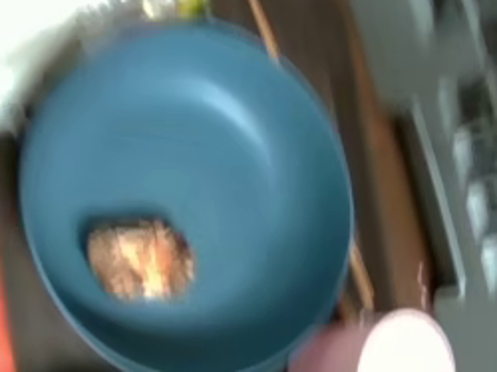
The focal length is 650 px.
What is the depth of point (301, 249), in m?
0.415
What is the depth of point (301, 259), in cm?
41.2
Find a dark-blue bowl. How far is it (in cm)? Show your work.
Location: (183, 136)
Opposite edges: (65, 80), (313, 329)
Size in pixels = √((313 - 65)² + (329 - 80)²) = 351 px
Real size ≈ 19.7 cm
Depth = focal length · real size / size in pixels = 650 · 19.7 / 351 = 36.5 cm
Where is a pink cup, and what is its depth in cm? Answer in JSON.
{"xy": [374, 371], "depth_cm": 35.7}
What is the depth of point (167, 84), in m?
0.393
